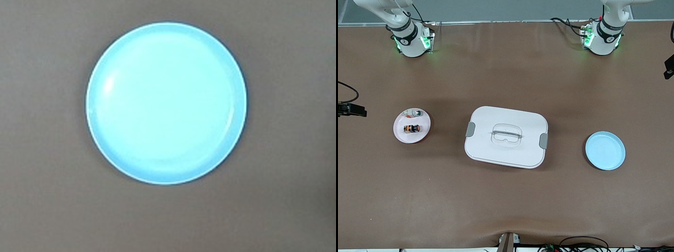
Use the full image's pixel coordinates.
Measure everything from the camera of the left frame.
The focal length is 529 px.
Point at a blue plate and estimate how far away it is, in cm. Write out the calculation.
Pixel: (166, 104)
Edge pixels: (166, 22), (166, 184)
Span in pixels = 184 - 22 = 162 px
Real span ≈ 18.6 cm
Distance from the camera = focal length * real span / span in pixels = 529 * 18.6 / 162 = 60.7 cm
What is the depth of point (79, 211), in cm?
65.5
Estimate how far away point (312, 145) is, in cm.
63.0
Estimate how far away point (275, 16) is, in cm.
61.1
